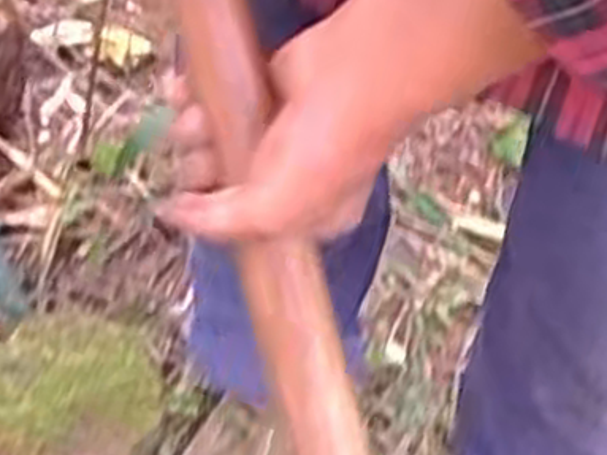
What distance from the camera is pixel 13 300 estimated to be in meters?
1.024

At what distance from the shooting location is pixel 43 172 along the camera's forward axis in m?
1.051

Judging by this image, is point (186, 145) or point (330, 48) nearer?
point (330, 48)

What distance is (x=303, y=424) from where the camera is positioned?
45.4 centimetres

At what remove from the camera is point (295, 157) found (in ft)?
1.338

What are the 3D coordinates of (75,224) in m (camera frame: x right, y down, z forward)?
(-0.202, -0.003, 1.027)

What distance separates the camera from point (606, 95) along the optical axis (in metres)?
0.488

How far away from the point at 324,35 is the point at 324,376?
13.2 centimetres

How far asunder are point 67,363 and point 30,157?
21.4 centimetres

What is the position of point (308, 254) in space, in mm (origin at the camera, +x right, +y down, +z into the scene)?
(2, 10, 446)

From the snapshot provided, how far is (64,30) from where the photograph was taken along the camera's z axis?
44.80 inches

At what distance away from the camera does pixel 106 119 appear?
110.8 cm

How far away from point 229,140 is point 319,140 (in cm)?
5.0

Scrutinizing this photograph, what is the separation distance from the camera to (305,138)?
405mm

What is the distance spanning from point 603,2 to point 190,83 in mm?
179

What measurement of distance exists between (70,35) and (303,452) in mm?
772

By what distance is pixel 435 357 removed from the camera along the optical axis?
3.293 feet

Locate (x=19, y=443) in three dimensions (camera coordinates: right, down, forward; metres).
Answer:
(-0.207, 0.157, 0.854)

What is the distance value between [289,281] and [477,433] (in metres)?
0.356
